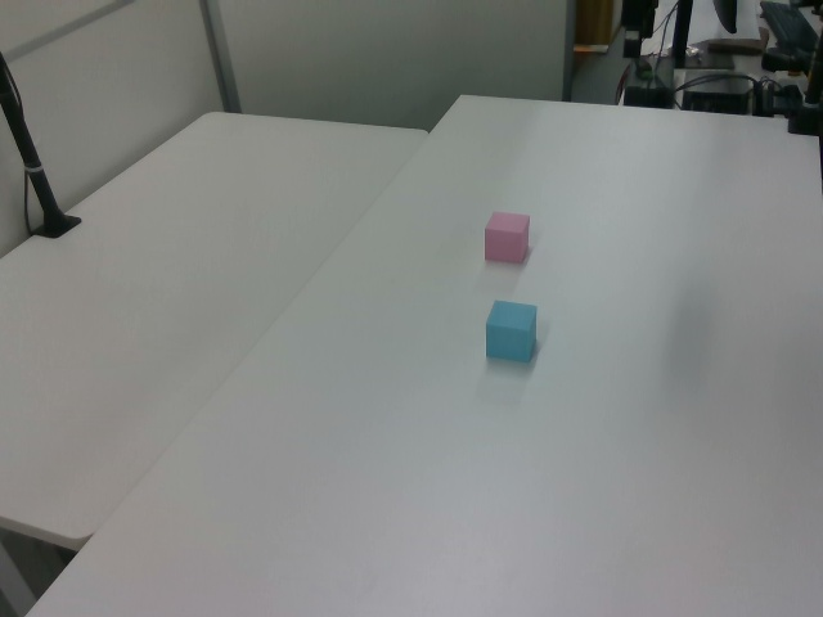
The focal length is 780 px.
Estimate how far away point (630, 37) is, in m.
1.004
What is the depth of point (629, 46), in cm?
100.9
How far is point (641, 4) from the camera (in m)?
0.961
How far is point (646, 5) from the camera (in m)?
0.988
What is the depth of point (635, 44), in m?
1.004
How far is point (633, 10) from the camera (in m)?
1.001
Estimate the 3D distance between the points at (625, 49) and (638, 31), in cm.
2.6
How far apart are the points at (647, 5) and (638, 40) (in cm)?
4.2
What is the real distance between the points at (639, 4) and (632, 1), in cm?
1.0
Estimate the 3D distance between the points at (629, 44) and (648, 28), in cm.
10.0
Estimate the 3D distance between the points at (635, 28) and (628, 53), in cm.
3.6
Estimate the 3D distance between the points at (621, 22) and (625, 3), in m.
0.023
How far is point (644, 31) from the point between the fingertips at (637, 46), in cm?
4.5
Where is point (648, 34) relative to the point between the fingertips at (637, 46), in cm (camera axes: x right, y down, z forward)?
2.4, -2.7, 2.7
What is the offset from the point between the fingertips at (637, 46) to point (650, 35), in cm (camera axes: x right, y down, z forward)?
2.6, -2.5, 2.7
